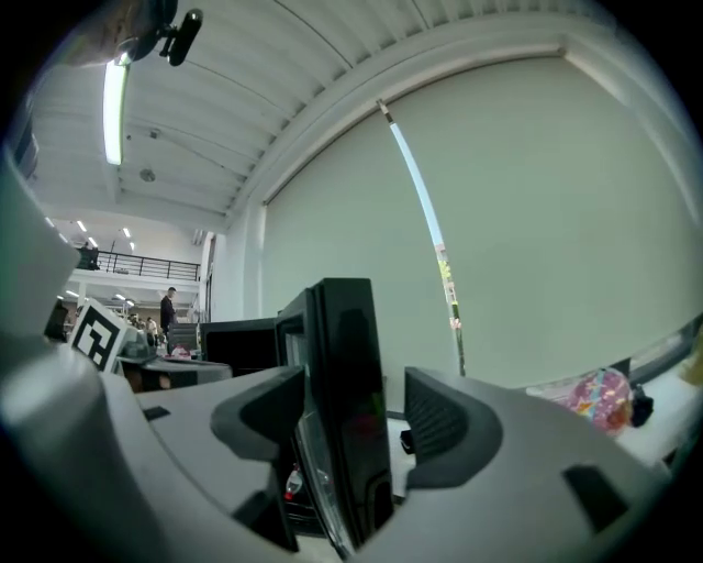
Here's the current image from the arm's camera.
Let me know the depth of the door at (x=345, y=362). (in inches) Its depth is about 3.9 inches.
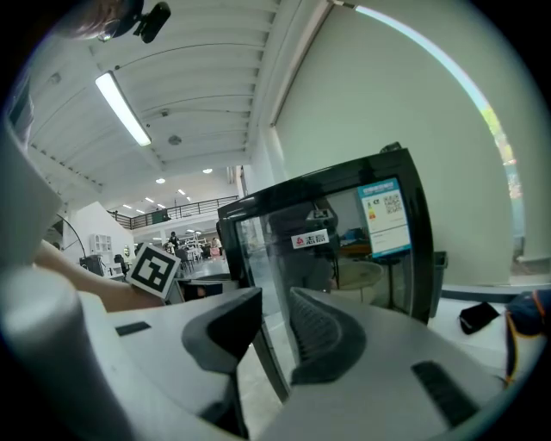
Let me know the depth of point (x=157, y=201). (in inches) Its depth is about 184.4 inches.
